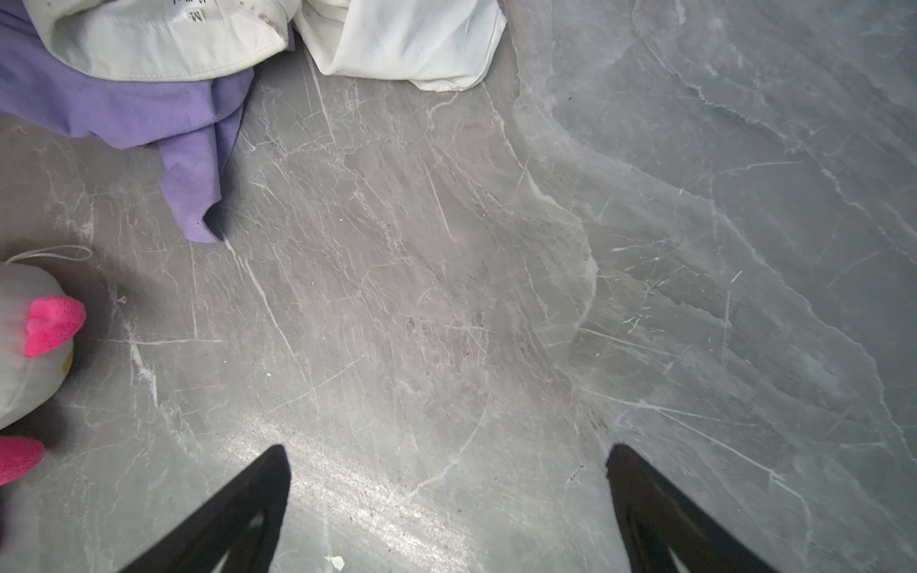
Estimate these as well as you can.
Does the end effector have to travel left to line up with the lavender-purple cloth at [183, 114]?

yes

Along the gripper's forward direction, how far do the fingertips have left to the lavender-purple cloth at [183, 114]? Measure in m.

about 0.220 metres

